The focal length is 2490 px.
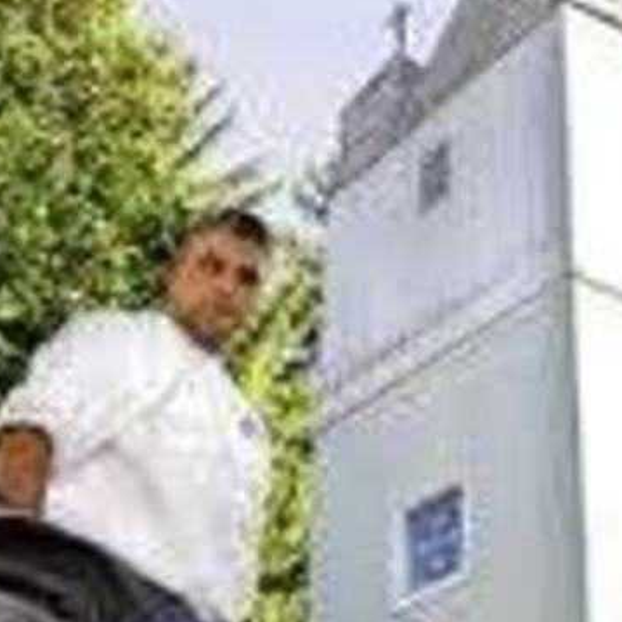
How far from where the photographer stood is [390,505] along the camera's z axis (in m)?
18.3

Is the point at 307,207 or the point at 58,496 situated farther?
the point at 307,207

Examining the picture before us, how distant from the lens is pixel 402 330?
1886 cm

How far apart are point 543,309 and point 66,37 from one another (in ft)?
22.3

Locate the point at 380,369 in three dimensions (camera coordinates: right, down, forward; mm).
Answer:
(526, 448, 18934)

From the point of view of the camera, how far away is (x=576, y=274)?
17080 millimetres

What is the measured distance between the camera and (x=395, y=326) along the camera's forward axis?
1898 cm

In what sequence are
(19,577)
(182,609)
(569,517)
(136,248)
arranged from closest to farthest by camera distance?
(19,577) < (182,609) < (569,517) < (136,248)

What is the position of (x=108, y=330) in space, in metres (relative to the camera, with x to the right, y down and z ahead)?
(-0.27, 0.02, 3.26)

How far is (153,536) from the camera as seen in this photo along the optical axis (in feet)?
10.1

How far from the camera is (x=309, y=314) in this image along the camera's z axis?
2521 cm

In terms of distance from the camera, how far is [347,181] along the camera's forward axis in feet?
66.6

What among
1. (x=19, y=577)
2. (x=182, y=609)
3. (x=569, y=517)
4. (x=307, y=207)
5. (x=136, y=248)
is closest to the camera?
(x=19, y=577)

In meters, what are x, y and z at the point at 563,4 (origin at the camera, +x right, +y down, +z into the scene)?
(1.81, -2.19, 17.94)

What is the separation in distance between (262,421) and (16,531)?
117cm

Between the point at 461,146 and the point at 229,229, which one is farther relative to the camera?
the point at 461,146

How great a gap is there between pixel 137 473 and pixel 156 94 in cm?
1936

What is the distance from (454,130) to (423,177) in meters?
0.49

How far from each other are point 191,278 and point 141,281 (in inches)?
697

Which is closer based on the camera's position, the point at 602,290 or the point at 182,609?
the point at 182,609

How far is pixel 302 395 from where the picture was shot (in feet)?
77.2

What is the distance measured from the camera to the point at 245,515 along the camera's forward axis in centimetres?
321

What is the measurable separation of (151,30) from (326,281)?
4050 millimetres
